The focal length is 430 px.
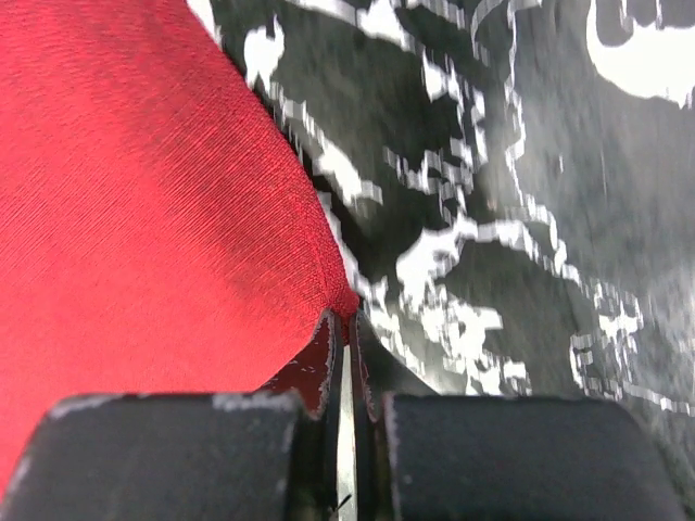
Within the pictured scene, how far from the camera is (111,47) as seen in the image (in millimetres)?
120

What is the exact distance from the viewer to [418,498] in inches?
1.13

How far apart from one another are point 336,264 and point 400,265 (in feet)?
0.07

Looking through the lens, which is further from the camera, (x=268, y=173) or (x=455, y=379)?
(x=455, y=379)

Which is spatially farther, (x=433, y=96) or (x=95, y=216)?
(x=95, y=216)

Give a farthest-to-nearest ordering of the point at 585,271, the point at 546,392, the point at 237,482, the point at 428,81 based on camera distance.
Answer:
1. the point at 546,392
2. the point at 585,271
3. the point at 428,81
4. the point at 237,482

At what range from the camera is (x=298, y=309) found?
0.499 feet

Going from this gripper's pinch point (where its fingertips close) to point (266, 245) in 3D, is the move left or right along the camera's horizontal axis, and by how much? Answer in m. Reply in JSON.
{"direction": "left", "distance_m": 0.027}

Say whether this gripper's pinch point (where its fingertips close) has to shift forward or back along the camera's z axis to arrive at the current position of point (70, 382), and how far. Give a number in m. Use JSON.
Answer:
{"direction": "forward", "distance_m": 0.039}

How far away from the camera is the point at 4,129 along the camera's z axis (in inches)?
5.19

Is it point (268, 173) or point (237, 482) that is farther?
point (268, 173)

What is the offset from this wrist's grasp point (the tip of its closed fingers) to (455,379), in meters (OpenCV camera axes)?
(0.042, 0.025, 0.015)

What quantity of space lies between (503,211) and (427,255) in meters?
0.03

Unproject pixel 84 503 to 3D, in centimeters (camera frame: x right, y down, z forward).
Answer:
(-1.8, 1.6, 2.9)

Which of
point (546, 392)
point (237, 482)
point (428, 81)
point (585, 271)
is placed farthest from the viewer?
point (546, 392)

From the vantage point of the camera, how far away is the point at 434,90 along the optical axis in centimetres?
11.5

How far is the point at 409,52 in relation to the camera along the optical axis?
112 millimetres

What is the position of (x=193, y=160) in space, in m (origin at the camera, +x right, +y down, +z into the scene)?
(-0.049, -0.033, 0.131)

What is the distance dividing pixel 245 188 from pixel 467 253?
7.4 cm

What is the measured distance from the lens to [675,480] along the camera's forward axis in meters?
0.17

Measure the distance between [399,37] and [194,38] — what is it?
0.06m

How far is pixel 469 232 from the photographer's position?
5.27 inches

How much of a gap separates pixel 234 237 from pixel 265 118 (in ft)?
0.13

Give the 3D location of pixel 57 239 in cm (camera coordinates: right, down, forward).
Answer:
(-10.5, -0.9, 15.0)

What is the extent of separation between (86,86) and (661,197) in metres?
0.17

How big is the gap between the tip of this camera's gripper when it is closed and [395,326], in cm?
1.9

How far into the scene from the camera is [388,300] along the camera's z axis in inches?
5.91
